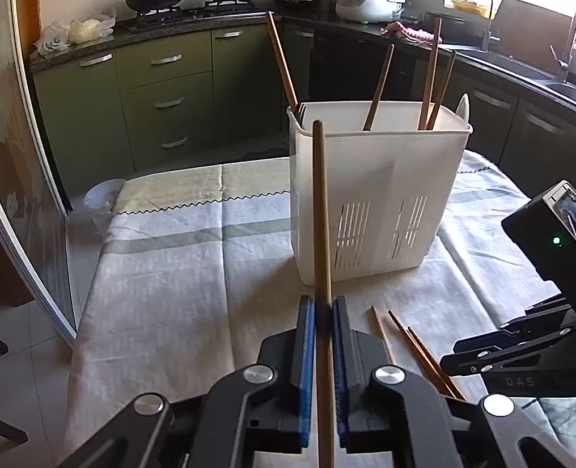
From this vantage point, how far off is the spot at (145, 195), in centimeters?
It's 43.9 cm away.
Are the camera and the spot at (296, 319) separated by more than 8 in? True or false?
True.
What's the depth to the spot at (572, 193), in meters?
Roughly 0.166 m.
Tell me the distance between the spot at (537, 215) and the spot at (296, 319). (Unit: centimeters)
About 21.3 cm.
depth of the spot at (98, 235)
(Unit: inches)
That's 56.5 in.
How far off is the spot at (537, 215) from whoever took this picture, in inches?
5.3 in.
